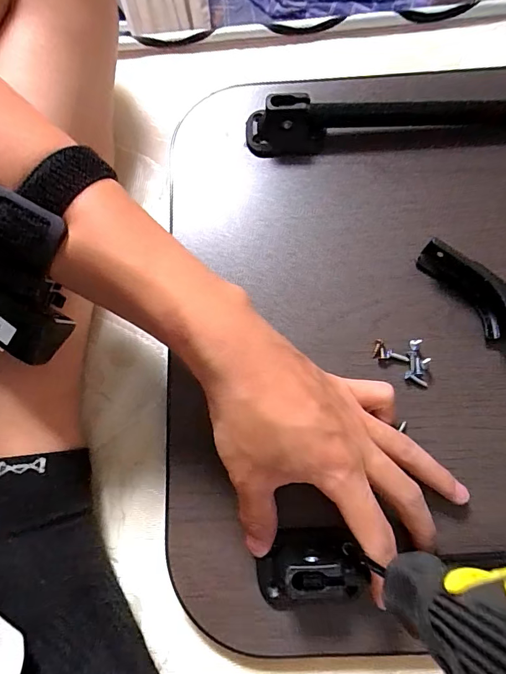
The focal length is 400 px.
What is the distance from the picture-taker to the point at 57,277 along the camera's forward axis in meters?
0.201

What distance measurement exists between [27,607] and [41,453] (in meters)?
0.076

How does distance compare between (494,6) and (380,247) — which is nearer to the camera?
(380,247)

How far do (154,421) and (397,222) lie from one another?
0.224m

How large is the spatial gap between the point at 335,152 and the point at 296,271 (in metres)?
0.102

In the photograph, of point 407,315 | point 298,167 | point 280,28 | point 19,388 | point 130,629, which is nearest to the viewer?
point 130,629

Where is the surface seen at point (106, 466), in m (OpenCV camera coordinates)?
(-0.098, 0.087, 0.270)

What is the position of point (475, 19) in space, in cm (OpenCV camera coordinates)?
(19.7, -28.1, 35.5)

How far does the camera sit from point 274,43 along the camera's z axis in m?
0.352

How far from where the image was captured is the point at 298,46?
13.81 inches

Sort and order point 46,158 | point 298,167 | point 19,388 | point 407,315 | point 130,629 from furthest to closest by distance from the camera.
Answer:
point 298,167 > point 407,315 > point 19,388 > point 130,629 > point 46,158

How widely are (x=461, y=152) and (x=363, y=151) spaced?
7.5 cm

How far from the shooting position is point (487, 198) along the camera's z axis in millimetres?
295

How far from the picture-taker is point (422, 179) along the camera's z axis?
0.301 meters

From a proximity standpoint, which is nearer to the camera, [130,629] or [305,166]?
[130,629]

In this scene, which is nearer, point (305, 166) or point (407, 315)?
point (407, 315)

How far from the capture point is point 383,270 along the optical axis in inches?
11.18

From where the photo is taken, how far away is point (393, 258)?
0.936 ft

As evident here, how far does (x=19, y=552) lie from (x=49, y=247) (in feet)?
0.528

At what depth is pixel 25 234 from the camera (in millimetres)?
186

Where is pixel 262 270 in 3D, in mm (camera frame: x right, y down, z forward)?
(7, -47, 285)

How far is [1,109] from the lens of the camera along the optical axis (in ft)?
0.603

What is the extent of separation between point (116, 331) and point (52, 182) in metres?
0.128
